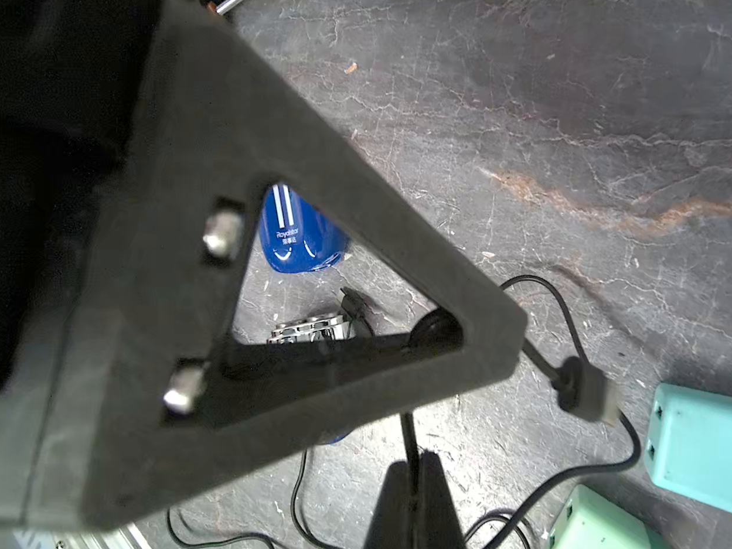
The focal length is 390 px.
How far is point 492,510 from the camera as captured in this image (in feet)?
0.713

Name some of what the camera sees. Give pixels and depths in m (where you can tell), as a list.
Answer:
- black cable (408,436)
- blue shaver shell (300,237): 0.235 m

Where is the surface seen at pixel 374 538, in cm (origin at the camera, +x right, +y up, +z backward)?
(0.2, -4.4, -7.2)

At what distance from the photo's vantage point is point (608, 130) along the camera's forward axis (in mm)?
191

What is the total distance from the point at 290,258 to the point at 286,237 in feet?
0.039

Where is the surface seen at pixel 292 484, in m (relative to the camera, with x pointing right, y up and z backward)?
(-0.048, -0.134, -0.278)

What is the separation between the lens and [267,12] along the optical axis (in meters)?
0.285

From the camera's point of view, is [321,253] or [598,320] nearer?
[598,320]

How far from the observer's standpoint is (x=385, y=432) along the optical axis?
0.810 ft

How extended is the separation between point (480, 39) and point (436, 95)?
38 mm

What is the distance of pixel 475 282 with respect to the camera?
0.268 feet

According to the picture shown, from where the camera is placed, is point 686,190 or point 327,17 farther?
point 327,17

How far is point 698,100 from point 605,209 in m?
0.063

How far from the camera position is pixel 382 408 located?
0.244ft

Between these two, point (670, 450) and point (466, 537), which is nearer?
point (670, 450)

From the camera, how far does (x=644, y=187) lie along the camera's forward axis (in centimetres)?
18.4

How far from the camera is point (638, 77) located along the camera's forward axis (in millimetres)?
184

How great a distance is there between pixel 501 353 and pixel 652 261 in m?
0.150
